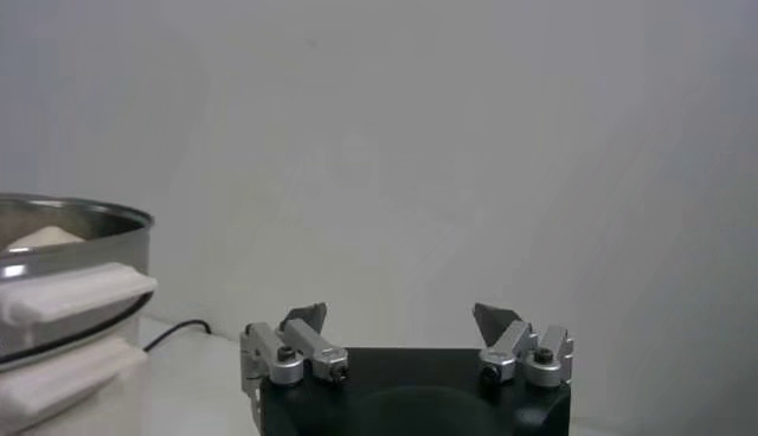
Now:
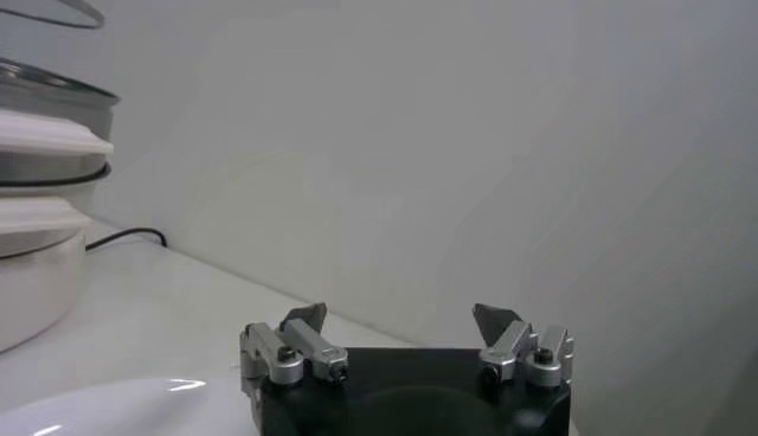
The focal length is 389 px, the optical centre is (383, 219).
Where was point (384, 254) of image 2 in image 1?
[426, 310]
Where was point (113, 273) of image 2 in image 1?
[167, 375]
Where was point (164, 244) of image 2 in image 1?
[208, 332]
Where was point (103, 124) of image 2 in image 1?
[143, 255]
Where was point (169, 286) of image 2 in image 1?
[222, 378]
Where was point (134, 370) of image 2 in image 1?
out of view
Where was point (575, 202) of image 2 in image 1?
[613, 230]
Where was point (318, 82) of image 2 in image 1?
[332, 153]
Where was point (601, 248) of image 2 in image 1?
[650, 272]
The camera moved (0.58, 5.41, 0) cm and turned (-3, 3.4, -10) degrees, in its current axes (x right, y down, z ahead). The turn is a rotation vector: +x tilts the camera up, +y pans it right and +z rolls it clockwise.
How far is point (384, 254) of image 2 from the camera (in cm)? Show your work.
In image 1: (426, 310)
Lens distortion: small
Corrected for the turn = (426, 310) rotated by (3, -3.4, 10) degrees = (388, 293)
Shift in y = 293 - 254 = 39 px
Pixels from centre = 293 - 219 = 74 px
Depth = (focal length * move down - pixels from centre * move ahead) / shift = (389 * 5.41 - 74 * 0) / 39 = (2104.49 - 0) / 39 = 2104.49 / 39 = 54.0 cm
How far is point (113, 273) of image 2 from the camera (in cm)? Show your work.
In image 1: (167, 375)
Lens distortion: small
Corrected for the turn = (167, 375) rotated by (3, -3.4, 10) degrees = (117, 315)
Shift in y = 315 - 273 = 42 px
Pixels from centre = 315 - 219 = 96 px
Depth = (focal length * move down - pixels from centre * move ahead) / shift = (389 * 5.41 - 96 * 0) / 42 = (2104.49 - 0) / 42 = 2104.49 / 42 = 50.1 cm
